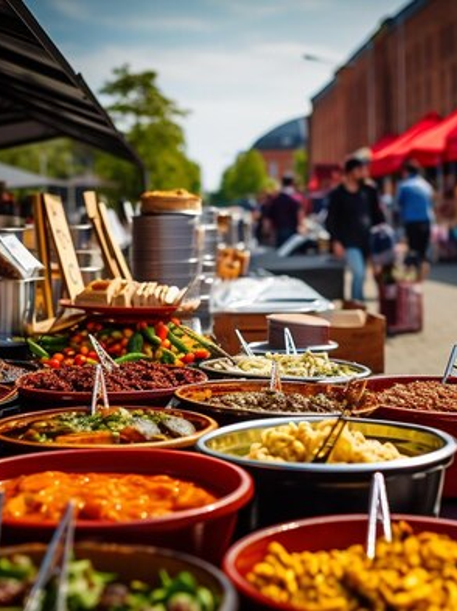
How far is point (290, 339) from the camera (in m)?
3.361
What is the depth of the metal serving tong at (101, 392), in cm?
226.7
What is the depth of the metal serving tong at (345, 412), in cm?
195.5
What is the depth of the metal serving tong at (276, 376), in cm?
252.0
